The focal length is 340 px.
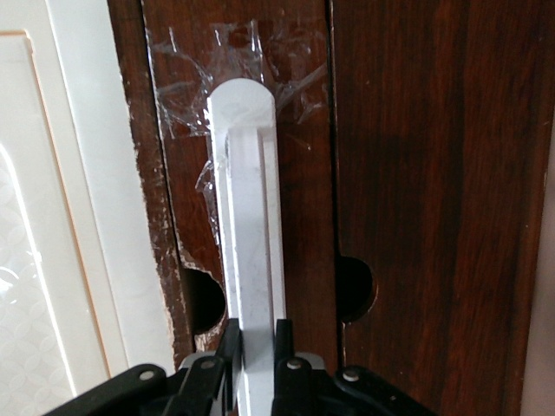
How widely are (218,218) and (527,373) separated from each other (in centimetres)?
20.9

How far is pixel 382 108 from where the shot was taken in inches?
6.28

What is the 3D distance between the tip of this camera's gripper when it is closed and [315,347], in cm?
4.6

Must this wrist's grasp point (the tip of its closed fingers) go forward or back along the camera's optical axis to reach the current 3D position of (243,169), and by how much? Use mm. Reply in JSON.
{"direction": "back", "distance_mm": 26}

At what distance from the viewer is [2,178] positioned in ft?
0.54

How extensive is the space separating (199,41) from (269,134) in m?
0.05

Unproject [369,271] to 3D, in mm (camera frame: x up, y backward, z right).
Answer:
(-33, -187, 50)

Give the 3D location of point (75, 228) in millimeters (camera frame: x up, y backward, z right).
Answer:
(-8, -175, -107)

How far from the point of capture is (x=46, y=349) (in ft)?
0.63

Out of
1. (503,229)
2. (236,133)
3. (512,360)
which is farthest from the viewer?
(512,360)

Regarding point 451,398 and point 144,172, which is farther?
point 451,398

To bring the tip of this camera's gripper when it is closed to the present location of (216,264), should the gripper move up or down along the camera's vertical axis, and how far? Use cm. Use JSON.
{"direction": "up", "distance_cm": 2.5}

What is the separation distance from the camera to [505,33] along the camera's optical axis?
15.7 centimetres

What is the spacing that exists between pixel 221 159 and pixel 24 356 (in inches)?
6.60

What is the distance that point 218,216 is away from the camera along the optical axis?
0.15 metres

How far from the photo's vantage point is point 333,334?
187 millimetres

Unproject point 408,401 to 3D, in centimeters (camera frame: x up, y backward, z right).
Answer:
(-5.4, -9.5, 3.7)

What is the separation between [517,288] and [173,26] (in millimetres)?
224

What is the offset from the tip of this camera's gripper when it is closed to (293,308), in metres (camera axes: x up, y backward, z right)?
(0.000, -0.018, 0.019)

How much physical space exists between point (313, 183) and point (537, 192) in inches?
4.73

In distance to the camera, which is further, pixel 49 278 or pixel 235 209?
pixel 49 278

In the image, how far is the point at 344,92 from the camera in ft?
0.51

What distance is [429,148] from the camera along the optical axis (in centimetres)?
16.6

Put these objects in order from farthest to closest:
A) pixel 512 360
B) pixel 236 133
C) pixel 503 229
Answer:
1. pixel 512 360
2. pixel 503 229
3. pixel 236 133

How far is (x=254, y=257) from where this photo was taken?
14.4 centimetres

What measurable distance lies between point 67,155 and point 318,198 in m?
0.13

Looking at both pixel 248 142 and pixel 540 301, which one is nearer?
pixel 248 142
